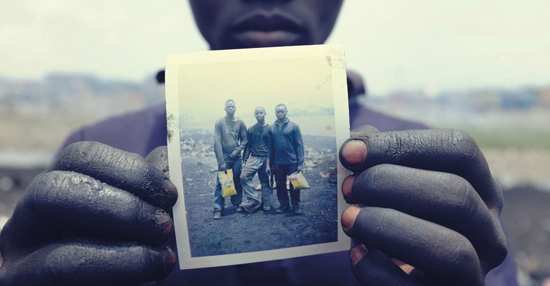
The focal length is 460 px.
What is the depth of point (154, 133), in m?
0.31
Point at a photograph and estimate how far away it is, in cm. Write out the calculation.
Position in the image: (257, 153)
Opposite edges: (248, 261), (266, 48)
Apparent span = √((266 - 248)² + (261 - 48)²) = 214 px
Physical span ≈ 10.3 cm
Distance = focal length × physical span / apparent span = 460 × 10.3 / 214 = 22.1 cm
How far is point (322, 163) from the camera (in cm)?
22.3
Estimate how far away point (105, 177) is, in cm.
18.9
